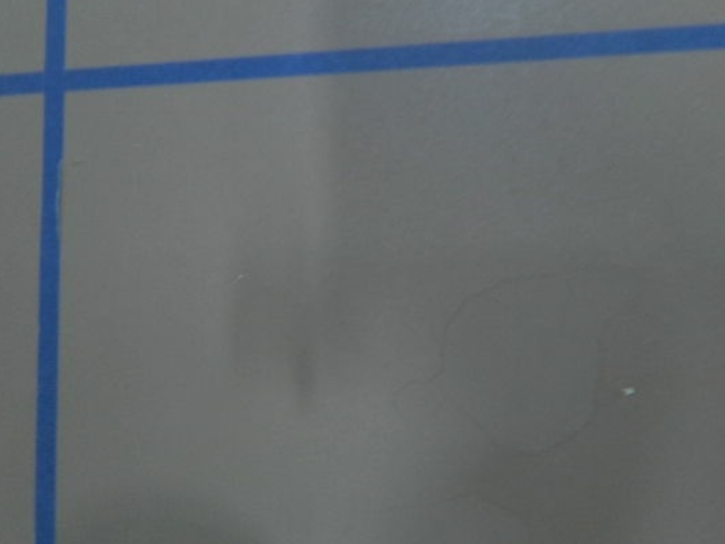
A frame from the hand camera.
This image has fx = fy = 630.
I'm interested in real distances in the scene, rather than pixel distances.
[INFO] the spot at (439, 376) distance from the spot at (154, 110): 0.173 m
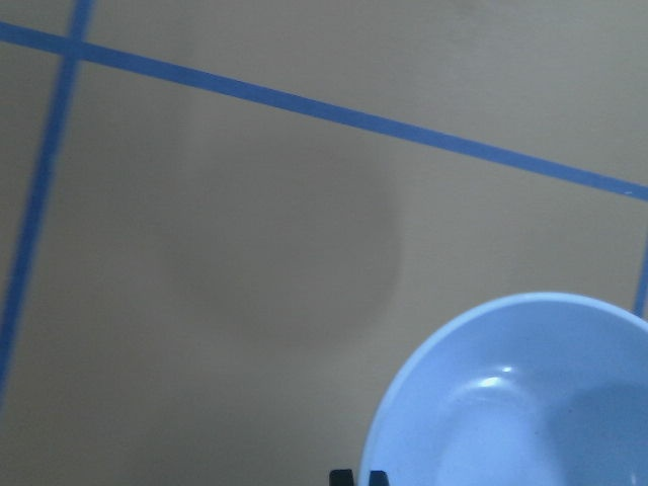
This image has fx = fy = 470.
[INFO] the spot at (204, 45) distance from the spot at (528, 422): 0.258 m
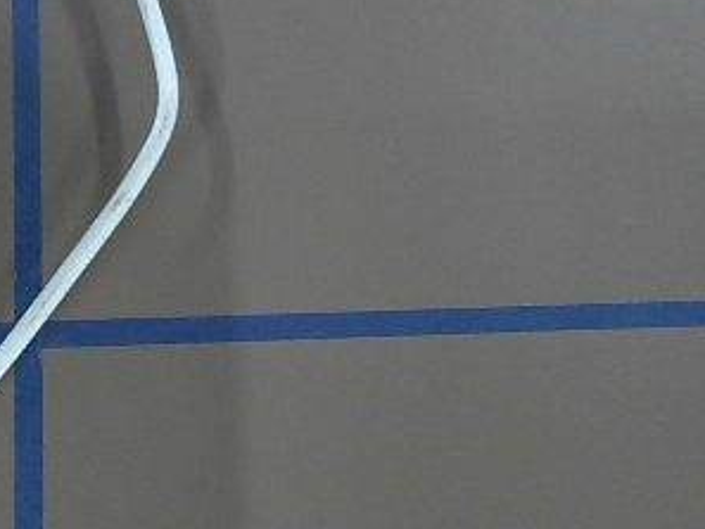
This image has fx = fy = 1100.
[INFO] the spot at (521, 259) distance from the spot at (687, 148): 0.083 m
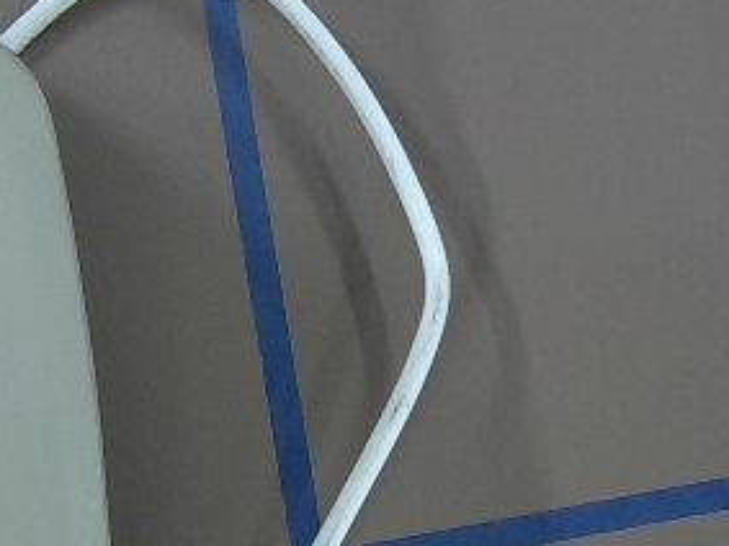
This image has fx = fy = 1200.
[INFO] the spot at (573, 9) distance from the spot at (238, 338): 0.152 m
